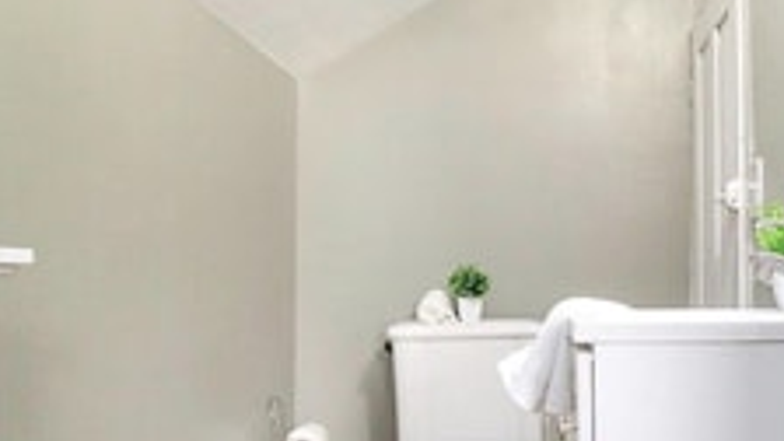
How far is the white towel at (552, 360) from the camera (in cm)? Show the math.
Endpoints: (588, 297), (527, 412)
True size: about 18.8 cm
Apparent size = sqrt((588 - 527)^2 + (412 - 297)^2) = 130 px
Focal length: about 890 px
Depth = focal length * true size / apparent size = 890 * 18.8 / 130 = 128.7 cm
